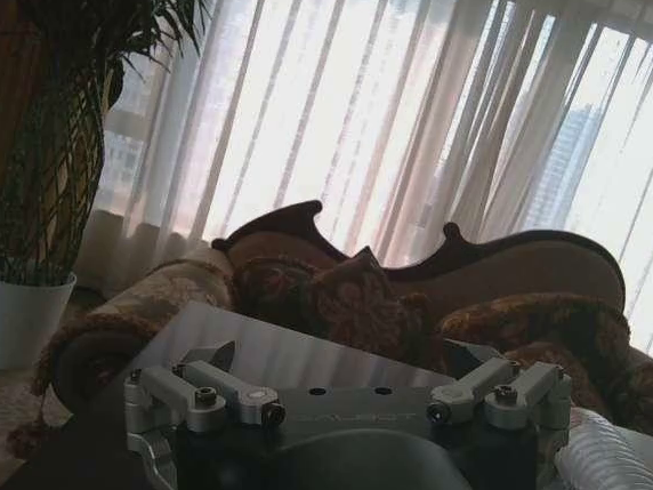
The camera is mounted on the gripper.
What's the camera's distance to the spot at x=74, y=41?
The z-distance from the camera to the spot at x=74, y=41 is 151.3 centimeters.
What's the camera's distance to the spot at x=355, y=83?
The z-distance from the camera to the spot at x=355, y=83 is 233.2 centimeters.
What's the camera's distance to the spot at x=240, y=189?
The z-distance from the camera to the spot at x=240, y=189 is 238.6 centimeters.
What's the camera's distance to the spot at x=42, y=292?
The z-distance from the camera to the spot at x=42, y=292 is 158.4 centimeters.
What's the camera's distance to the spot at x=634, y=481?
The z-distance from the camera to the spot at x=634, y=481 is 33.1 centimeters.
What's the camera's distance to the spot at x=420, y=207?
The z-distance from the camera to the spot at x=420, y=207 is 246.4 centimeters.
